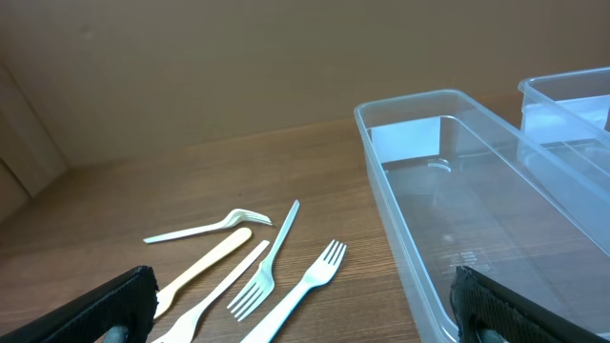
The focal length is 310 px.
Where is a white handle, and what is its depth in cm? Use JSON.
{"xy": [240, 236], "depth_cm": 36.7}
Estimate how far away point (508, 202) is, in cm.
33.4
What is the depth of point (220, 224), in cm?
39.3
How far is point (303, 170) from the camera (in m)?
0.476
